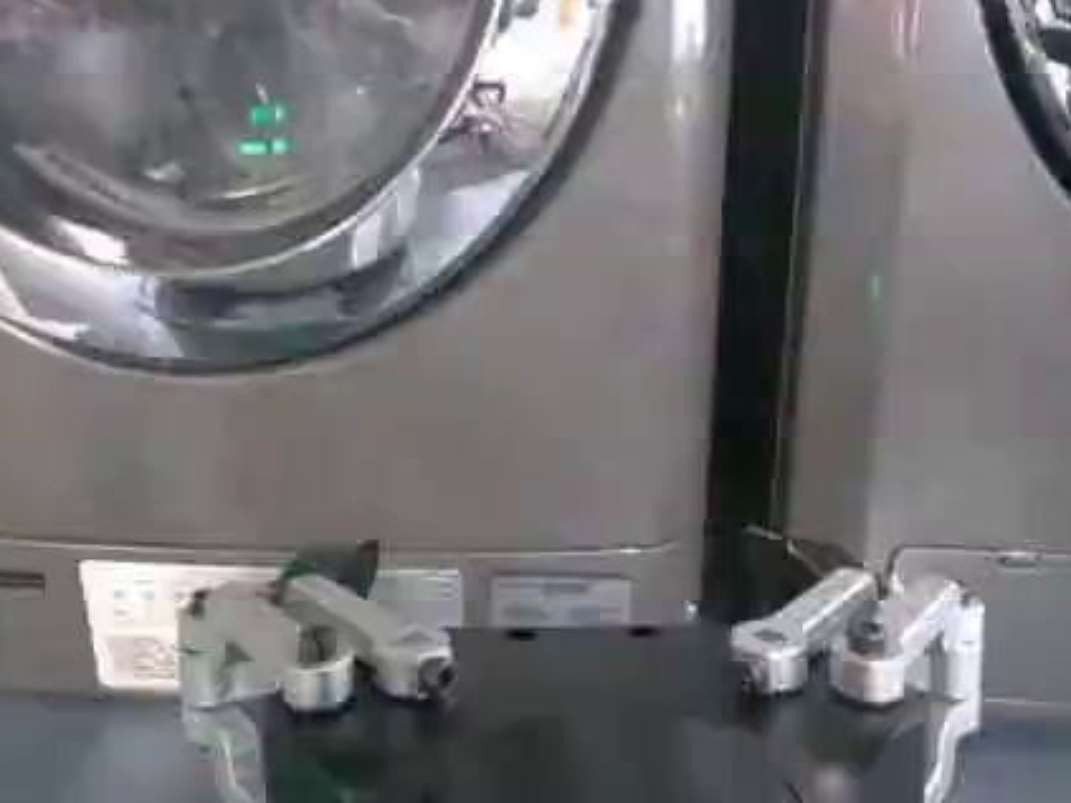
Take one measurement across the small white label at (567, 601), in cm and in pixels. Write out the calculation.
True size ≈ 9.9 cm
Edge pixels: (492, 601), (631, 601)
Size in the image = 631 - 492 = 139 px
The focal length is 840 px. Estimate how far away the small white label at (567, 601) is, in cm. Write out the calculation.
Distance = focal length * true size / size in the image = 840 * 9.9 / 139 = 59.8 cm
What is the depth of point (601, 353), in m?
0.55
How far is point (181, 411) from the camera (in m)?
0.58
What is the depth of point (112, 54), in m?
0.53
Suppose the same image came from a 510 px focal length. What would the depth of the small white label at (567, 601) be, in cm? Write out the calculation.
Distance = focal length * true size / size in the image = 510 * 9.9 / 139 = 36.3 cm
